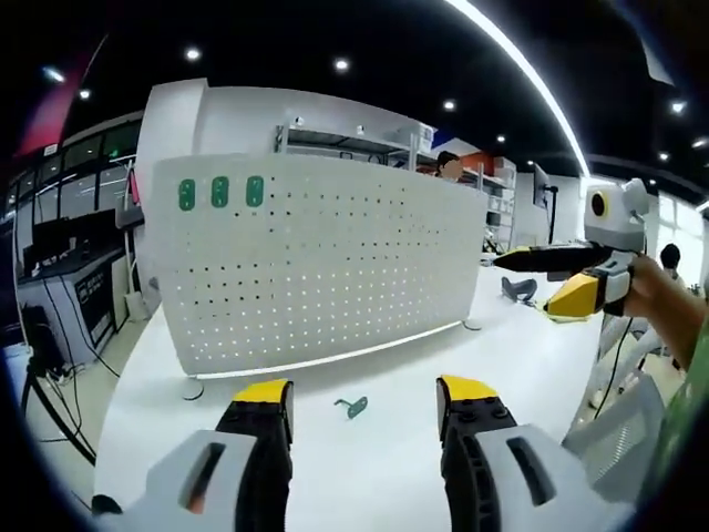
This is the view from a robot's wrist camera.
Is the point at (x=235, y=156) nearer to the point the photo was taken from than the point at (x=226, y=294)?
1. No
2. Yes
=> 2.
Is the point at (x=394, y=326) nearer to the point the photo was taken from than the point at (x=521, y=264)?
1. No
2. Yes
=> 1.
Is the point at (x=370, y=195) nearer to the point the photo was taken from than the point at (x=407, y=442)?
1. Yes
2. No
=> 2.
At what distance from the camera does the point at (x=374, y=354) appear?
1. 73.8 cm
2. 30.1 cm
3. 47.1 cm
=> 3.
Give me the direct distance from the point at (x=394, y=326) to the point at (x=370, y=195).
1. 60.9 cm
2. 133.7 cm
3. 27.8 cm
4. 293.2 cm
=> 3.
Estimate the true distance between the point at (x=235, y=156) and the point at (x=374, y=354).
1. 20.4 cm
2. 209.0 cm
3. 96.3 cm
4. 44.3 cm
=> 4.
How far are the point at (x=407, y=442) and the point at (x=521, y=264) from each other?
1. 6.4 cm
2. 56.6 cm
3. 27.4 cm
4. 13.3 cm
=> 3.
